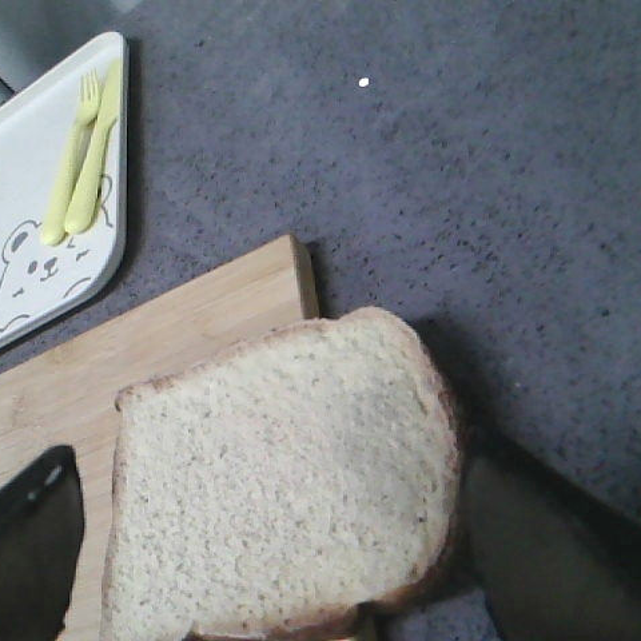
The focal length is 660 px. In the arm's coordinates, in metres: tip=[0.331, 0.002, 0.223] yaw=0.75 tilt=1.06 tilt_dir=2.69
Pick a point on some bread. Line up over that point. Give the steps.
Bread: at (287, 468)
Where the gripper would land: (497, 594)
Offset right in the picture: about -0.052 m
Offset up in the picture: about 0.040 m
Picture right, in the arm's axes = (cos(yaw), sin(yaw)) = (cos(0.75), sin(0.75)) = (0.732, 0.682)
Picture up, in the arm's axes = (-sin(yaw), cos(yaw)) = (-0.682, 0.732)
Move = offset right * picture right + offset up * picture up = -0.052 * (0.732, 0.682) + 0.040 * (-0.682, 0.732) = (-0.065, -0.006) m
Target = tip + move = (0.331, 0.002) + (-0.065, -0.006) = (0.266, -0.004) m
Distance to move = sqrt((-0.065)^2 + (-0.006)^2) = 0.065 m
Lined up before the move (within 0.02 m)? 0.065 >= 0.02, so no
